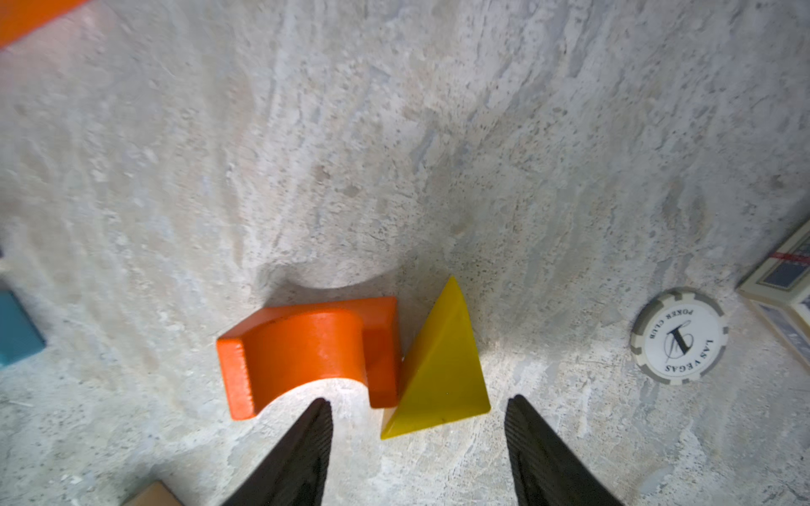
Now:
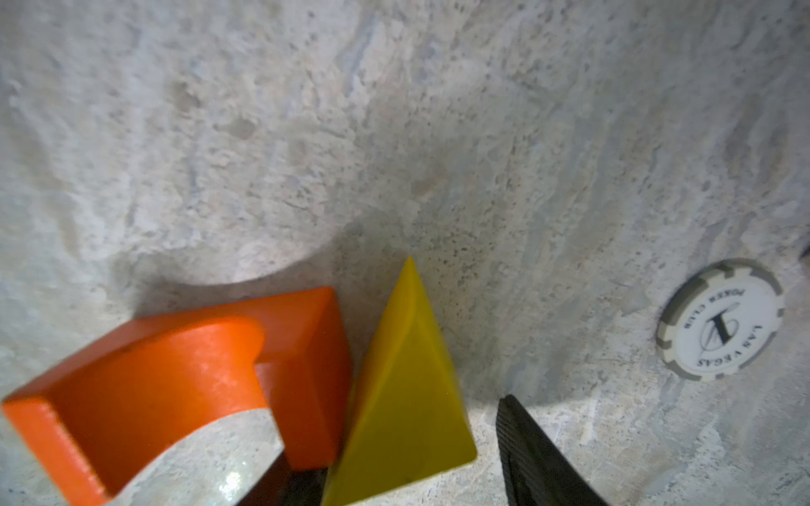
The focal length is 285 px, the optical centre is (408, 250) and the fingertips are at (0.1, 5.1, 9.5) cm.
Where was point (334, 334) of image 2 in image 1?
[396, 322]
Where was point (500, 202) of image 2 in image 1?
[509, 240]
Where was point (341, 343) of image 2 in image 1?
[399, 331]
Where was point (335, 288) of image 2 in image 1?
[396, 294]
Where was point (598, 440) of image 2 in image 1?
[593, 434]
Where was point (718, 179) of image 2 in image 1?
[660, 230]
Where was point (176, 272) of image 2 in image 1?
[297, 277]
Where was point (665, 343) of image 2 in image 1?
[636, 349]
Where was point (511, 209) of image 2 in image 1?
[516, 245]
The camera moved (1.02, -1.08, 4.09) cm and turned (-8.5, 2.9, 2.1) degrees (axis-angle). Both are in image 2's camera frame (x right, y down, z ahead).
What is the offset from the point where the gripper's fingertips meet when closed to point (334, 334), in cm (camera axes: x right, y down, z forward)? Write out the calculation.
Match in image 1: (396, 322)
Lens distortion: small
Corrected for the turn = (396, 322) rotated by (8.5, -2.9, -2.1) degrees = (384, 279)
Disparity in y = 279 − 334 = -55 px
Pixels from centre = 279 − 250 = 29 px
Depth = (focal length × move down − pixels from centre × move ahead) ÷ disparity = (285 × (-1.08) − 29 × 4.09) ÷ (-55) = (-307.8 − 118.61) ÷ (-55) = -426.41 ÷ (-55) = 7.8 cm
Right of the camera ≈ -2.0 cm
Down from the camera ≈ 2.1 cm
From the fingertips = (right, down, depth) − fingertips = (-2.0, 2.1, 7.8) − (0.1, 5.1, 9.5) = (-2.1, -3.0, -1.7) cm
Between the fingers? no
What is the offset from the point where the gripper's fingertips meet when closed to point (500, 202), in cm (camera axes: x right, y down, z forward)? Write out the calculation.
Match in image 1: (509, 240)
Lens distortion: small
Corrected for the turn = (509, 240) rotated by (8.5, -2.9, -2.1) degrees = (493, 194)
Disparity in y = 194 − 202 = -8 px, too small to triangulate
Depth ≈ 7.9 cm
Right of the camera = (x − centre x) × depth ÷ focal length = (500 − 408) × 7.9 ÷ 285 = 2.6 cm
Down from the camera = (y − centre y) × depth ÷ focal length = (202 − 250) × 7.9 ÷ 285 = -1.3 cm
From the fingertips = (right, down, depth) − fingertips = (2.6, -1.3, 7.9) − (0.1, 5.1, 9.5) = (2.5, -6.4, -1.6) cm
Between the fingers? no
